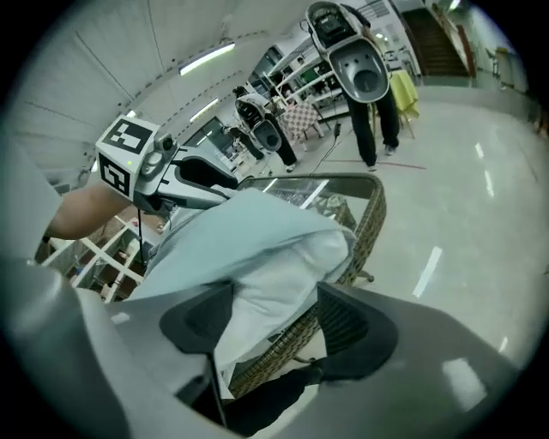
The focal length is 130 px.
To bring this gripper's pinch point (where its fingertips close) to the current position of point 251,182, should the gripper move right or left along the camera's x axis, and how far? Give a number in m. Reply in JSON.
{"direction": "left", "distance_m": 0.099}

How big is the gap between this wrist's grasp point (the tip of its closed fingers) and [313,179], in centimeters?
26.4

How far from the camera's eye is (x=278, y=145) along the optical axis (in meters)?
1.597

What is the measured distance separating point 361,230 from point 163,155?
0.938 ft

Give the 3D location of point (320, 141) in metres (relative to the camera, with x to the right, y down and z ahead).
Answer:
(0.813, -1.405, 2.045)

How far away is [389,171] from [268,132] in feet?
4.815

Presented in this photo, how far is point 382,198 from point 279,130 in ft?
6.245

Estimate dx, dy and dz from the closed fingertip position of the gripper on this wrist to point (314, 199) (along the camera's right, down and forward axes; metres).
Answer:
(0.086, -0.095, 0.147)

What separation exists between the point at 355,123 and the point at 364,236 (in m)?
1.160

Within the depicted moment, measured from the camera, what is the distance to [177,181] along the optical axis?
0.460 ft

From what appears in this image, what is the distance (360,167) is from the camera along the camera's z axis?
3.700 ft

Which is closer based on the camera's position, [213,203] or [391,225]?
[213,203]

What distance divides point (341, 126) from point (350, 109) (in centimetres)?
167.9

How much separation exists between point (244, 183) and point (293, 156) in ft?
5.499

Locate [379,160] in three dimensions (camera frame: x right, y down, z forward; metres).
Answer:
(1.032, -0.586, 1.004)

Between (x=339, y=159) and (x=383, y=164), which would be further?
(x=339, y=159)

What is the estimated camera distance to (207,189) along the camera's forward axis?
155mm

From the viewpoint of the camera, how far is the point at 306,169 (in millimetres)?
1739

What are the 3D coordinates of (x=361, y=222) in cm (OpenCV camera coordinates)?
(11.5, 0.3, 15.2)

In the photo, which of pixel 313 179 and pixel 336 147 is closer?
pixel 313 179

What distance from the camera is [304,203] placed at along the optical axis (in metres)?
0.265

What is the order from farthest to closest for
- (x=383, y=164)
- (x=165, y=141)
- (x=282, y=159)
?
(x=282, y=159) > (x=383, y=164) > (x=165, y=141)

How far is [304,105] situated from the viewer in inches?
67.67

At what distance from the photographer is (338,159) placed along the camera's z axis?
143.8 centimetres

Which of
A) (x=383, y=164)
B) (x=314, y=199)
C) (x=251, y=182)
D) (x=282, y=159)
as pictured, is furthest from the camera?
(x=282, y=159)

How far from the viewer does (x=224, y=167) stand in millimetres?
189
